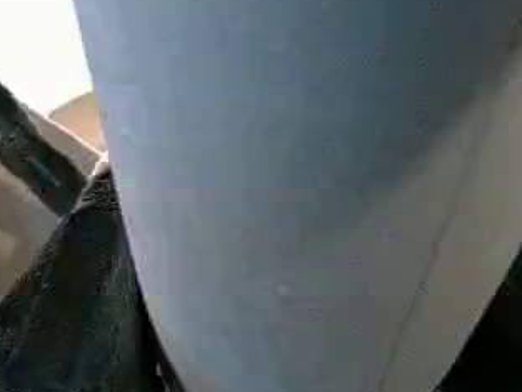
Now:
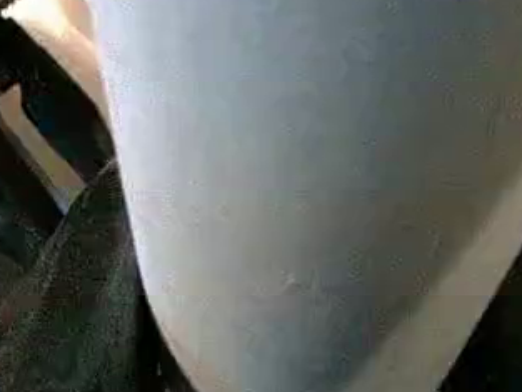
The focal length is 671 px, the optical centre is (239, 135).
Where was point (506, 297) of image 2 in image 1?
on the gripper
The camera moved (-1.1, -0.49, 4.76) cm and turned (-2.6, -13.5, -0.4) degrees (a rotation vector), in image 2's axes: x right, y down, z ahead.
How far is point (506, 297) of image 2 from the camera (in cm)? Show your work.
Match in image 1: it moves with the camera, so can't triangulate
Depth: about 7.8 cm
